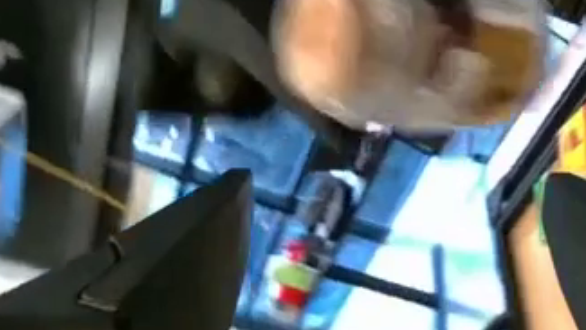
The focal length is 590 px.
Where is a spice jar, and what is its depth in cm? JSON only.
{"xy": [375, 64], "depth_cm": 12.7}
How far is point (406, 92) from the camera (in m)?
0.13
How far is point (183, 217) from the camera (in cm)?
8.3
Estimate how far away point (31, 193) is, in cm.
408.5
